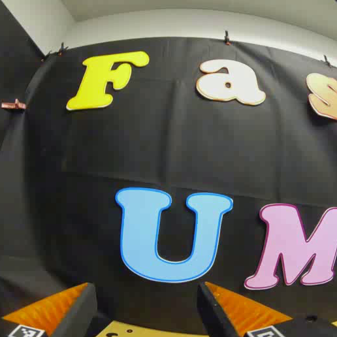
Depth of pixel x=26, y=215 from the viewer (centimeters)? Roughly is fine. Reply in plain English.

I'd say 62 centimetres.

Pixel x=36, y=194 — depth (centimeters)? Roughly is fine. Reply in plain English.

65 centimetres or so.

Range to pixel x=59, y=128 (centimeters)? Roughly is fine. Reply in plain English.

Roughly 70 centimetres from the viewpoint.

Is pixel x=150, y=108 out past 40 centimetres from the camera? Write 1 for yes and 0 for no.

1

How far away does pixel x=137, y=165 sit from the point where this was shot (centimeters)? Roughly is fine. Reply in plain English.

Around 64 centimetres.

Which is more close to camera, pixel x=81, y=130 or pixel x=257, y=262? Reply in plain English.

Should be pixel x=257, y=262.

